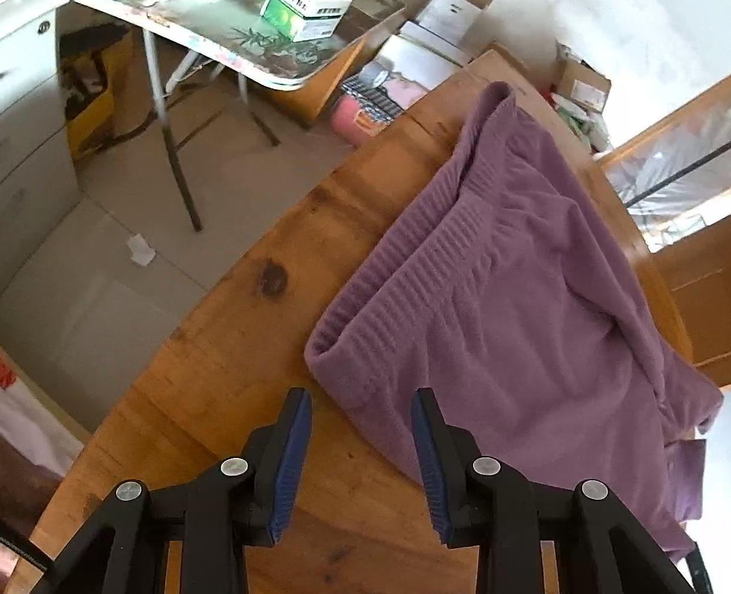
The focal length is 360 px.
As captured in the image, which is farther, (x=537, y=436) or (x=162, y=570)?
(x=537, y=436)

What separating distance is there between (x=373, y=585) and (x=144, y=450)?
0.357 feet

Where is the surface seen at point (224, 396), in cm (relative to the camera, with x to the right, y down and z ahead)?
(-5.2, 3.6, 12.2)

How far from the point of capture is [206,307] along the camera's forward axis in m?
0.129

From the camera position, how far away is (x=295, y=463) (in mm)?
88

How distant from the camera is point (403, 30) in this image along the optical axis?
1030 millimetres

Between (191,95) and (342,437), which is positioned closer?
(342,437)

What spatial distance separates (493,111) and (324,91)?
90.7 centimetres

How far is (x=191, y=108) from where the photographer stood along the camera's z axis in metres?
0.904

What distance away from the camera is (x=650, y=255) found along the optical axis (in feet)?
1.715

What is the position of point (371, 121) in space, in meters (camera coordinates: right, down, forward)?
(0.019, -0.566, 1.072)

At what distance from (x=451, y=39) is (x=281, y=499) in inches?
54.88

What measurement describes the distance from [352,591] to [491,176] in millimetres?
250

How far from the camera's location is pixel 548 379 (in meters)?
0.206

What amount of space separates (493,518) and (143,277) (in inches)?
34.40

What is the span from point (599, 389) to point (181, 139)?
1.080 meters

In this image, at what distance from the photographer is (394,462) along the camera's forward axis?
0.145 metres

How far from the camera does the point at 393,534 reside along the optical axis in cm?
13.3

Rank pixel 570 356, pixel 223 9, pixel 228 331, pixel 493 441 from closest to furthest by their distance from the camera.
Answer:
1. pixel 228 331
2. pixel 493 441
3. pixel 570 356
4. pixel 223 9

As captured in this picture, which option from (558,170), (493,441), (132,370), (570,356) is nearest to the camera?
(493,441)

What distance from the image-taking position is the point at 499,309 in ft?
0.659

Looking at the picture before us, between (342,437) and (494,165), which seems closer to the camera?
(342,437)

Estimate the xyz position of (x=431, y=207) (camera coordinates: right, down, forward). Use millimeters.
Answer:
(35, -48, 188)
